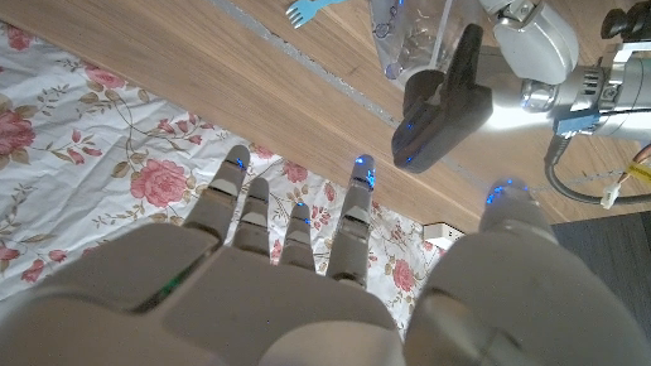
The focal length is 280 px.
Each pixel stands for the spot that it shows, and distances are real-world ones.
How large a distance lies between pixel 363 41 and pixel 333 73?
6.7 centimetres

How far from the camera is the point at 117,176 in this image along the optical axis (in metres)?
0.469

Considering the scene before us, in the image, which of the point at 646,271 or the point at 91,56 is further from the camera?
the point at 646,271

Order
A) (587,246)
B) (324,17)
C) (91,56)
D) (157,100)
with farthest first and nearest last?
(587,246) > (157,100) > (91,56) > (324,17)

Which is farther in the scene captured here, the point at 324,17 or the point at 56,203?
the point at 56,203

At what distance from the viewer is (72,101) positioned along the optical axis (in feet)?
1.525

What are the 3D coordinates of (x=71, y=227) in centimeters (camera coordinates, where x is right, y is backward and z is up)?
(-36.6, -41.9, -6.1)

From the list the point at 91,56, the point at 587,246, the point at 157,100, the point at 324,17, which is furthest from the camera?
the point at 587,246

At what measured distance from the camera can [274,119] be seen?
53.1 centimetres

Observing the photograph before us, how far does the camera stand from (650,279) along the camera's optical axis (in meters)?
1.441

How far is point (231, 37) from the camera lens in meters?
0.392

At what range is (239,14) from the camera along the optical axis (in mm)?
360

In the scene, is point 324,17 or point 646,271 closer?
point 324,17

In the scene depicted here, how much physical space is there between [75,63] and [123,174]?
17.9 cm

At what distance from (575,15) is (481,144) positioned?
226 millimetres

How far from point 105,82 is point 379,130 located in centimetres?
47.0

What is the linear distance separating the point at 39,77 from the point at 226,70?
28.0 centimetres

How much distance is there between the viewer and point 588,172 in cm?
51.6

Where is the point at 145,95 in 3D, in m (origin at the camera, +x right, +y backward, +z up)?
(-0.320, -0.526, 0.143)

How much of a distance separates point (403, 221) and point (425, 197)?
153 millimetres

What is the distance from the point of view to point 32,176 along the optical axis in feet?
1.362

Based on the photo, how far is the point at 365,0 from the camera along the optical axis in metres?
0.320

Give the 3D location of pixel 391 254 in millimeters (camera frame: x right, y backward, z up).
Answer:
(176, -727, -175)
